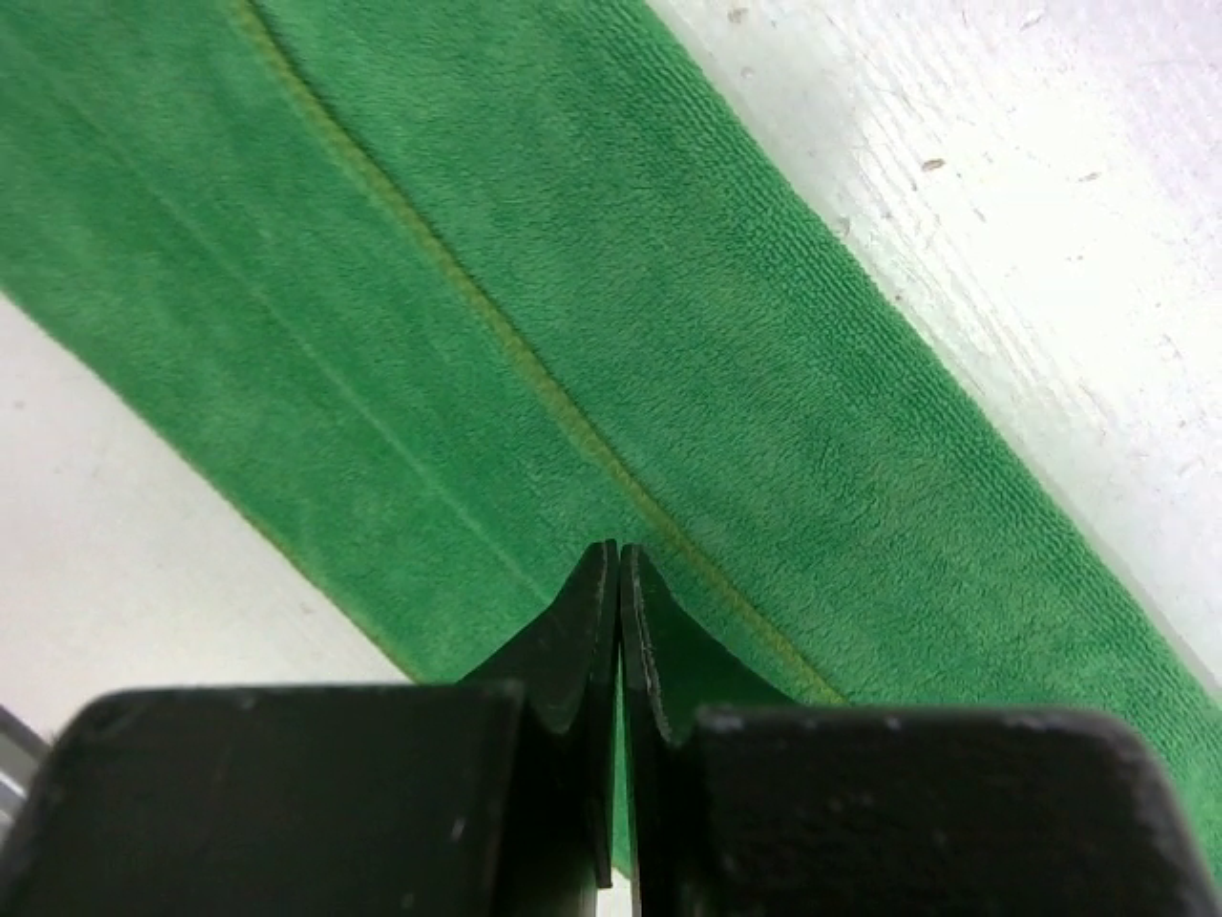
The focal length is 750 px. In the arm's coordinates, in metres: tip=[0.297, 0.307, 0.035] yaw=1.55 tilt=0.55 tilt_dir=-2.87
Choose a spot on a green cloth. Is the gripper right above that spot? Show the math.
Green cloth: at (451, 276)
Spot straight below the gripper: (639, 511)
Error right in the image ~ -0.040 m
Error up in the image ~ 0.052 m
Image right, in the arm's axes = (cos(yaw), sin(yaw)) = (cos(1.55), sin(1.55)) = (0.021, 1.000)
Image up, in the arm's axes = (-sin(yaw), cos(yaw)) = (-1.000, 0.021)
Move = error right * image right + error up * image up = -0.040 * (0.021, 1.000) + 0.052 * (-1.000, 0.021) = (-0.053, -0.039) m
Goal = tip + move = (0.297, 0.307) + (-0.053, -0.039) = (0.244, 0.268) m
Distance to move = sqrt((-0.053)**2 + (-0.039)**2) = 0.066 m
Lined up (within 0.02 m)? 0.066 >= 0.02, so no
